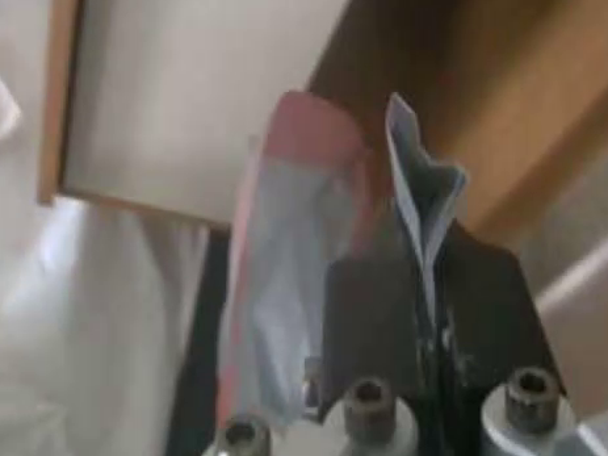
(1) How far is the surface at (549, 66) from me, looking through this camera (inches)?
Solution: 21.0 in or so.
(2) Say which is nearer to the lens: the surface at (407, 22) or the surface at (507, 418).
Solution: The surface at (507, 418), it seems.
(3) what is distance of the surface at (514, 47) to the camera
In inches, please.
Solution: It's roughly 22.7 in from the lens.
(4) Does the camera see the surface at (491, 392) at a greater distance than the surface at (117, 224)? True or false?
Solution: false
